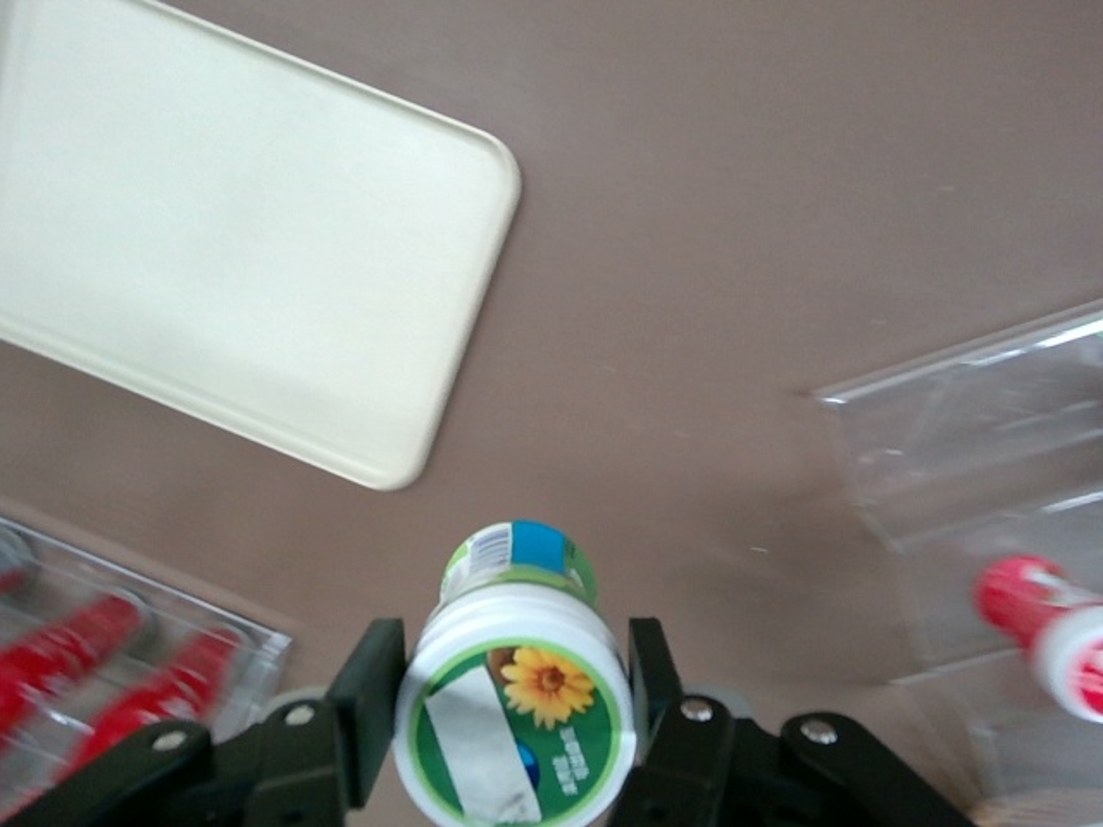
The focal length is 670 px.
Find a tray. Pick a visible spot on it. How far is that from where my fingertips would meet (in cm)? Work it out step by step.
Where the fingertips would meet: at (517, 642), depth ≈ 15.5 cm
Tray: at (242, 261), depth ≈ 48.2 cm
Forward = object depth - fingertip depth = 48.2 - 15.5 = 32.7 cm
Right of the fingertips ≈ -22.2 cm
Down from the fingertips ≈ -16.5 cm
Total distance = sqrt(forward^2 + right^2 + down^2) = sqrt(32.7^2 + (-22.2)^2 + (-16.5)^2) = 42.8 cm
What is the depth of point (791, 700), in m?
0.517
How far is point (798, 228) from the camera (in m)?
0.448
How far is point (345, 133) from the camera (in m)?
0.458
